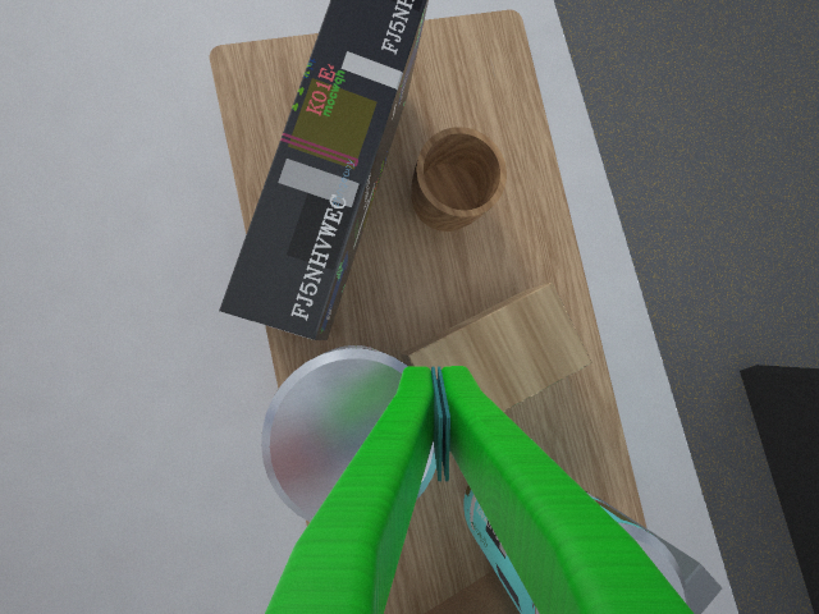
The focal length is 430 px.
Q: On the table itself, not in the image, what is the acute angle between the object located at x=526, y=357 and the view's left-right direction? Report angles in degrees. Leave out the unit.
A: 26
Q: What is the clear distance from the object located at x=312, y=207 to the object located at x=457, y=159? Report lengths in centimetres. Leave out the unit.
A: 2.0
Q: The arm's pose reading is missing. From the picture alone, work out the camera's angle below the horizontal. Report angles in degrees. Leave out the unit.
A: 82
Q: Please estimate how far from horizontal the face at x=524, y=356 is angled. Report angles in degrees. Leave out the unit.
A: 0
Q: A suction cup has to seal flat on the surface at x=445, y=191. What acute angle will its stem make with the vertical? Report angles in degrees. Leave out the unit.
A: 0
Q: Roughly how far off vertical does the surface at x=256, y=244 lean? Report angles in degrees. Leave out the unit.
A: 90
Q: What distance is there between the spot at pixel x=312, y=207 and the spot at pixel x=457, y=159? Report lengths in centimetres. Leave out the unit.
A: 13.2
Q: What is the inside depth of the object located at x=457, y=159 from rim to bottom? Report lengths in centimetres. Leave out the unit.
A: 4.0
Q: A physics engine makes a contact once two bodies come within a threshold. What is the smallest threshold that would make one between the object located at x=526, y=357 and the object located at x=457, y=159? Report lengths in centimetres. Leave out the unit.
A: 5.5
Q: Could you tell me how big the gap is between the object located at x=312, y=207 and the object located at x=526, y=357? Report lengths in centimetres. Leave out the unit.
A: 4.8
